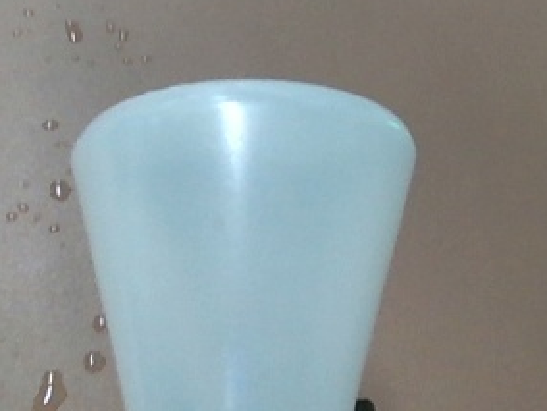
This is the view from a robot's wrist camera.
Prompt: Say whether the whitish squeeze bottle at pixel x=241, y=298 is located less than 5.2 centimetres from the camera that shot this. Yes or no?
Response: No

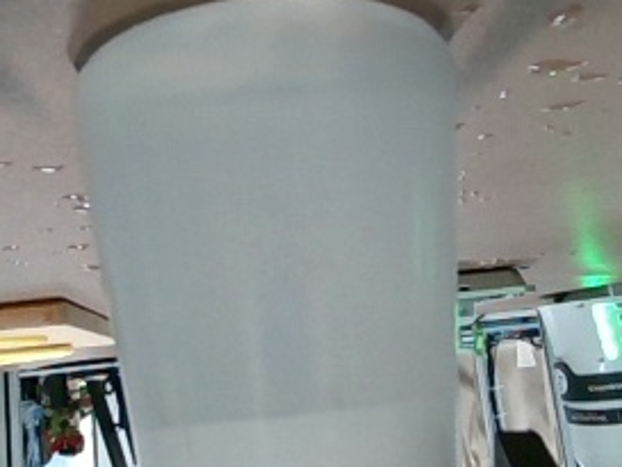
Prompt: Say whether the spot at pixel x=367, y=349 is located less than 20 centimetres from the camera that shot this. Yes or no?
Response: Yes

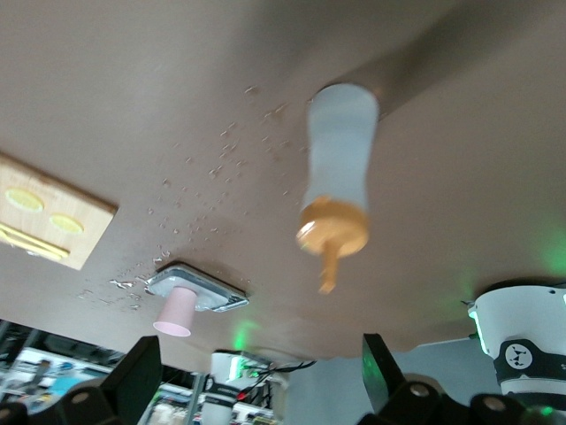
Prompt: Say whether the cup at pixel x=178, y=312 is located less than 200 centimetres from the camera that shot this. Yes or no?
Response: Yes

